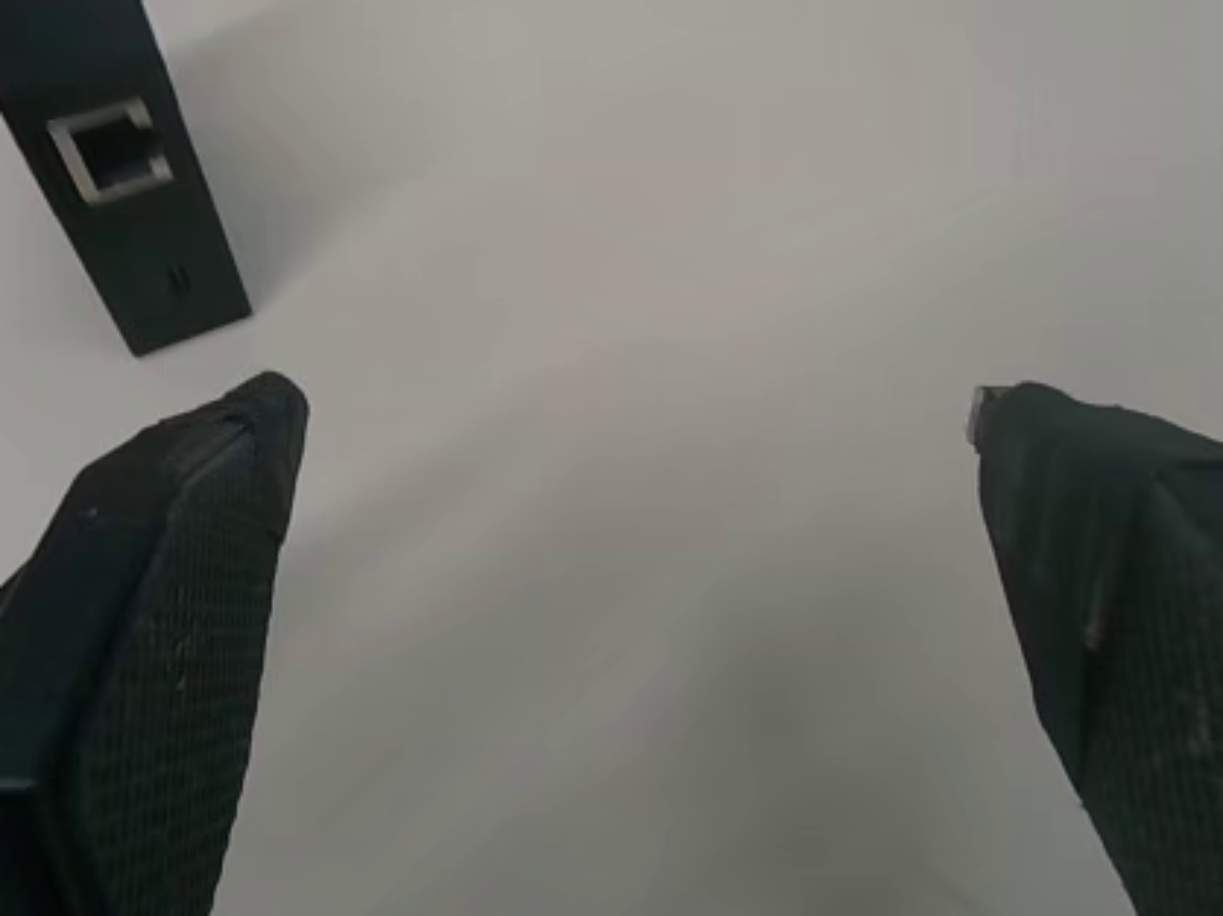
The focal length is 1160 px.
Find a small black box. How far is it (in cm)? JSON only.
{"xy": [68, 48], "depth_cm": 13.6}
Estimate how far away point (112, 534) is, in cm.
7.1
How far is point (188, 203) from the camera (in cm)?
15.2
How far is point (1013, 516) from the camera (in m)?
0.090
